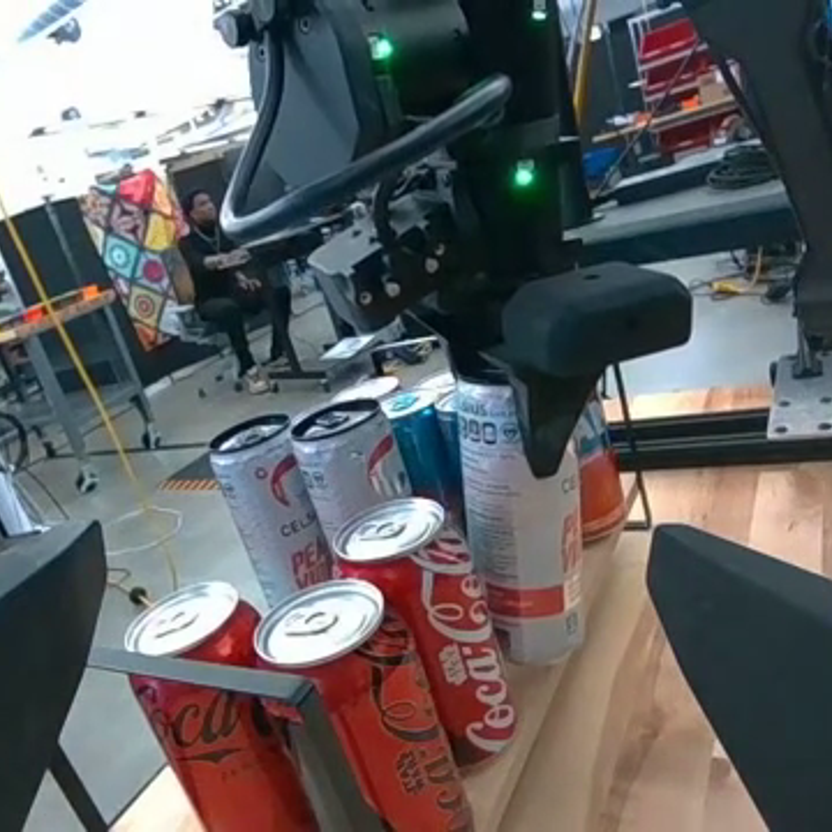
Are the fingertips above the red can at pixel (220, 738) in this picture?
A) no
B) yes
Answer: B) yes
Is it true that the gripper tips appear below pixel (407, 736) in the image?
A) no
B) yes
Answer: A) no
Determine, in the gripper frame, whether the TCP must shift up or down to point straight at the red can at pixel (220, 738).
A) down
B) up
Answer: A) down
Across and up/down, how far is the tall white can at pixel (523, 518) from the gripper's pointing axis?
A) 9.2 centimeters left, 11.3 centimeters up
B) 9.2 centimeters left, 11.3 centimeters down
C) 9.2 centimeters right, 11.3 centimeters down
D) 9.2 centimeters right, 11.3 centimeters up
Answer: C) 9.2 centimeters right, 11.3 centimeters down
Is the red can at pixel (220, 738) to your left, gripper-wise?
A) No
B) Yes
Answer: B) Yes
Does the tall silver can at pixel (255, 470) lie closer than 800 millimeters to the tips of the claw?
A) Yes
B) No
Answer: A) Yes
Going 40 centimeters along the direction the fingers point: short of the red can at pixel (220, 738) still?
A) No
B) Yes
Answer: A) No
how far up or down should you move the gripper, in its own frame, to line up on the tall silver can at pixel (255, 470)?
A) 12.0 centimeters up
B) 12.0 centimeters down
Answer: B) 12.0 centimeters down
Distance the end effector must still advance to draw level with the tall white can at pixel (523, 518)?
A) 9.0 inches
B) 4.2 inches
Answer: A) 9.0 inches
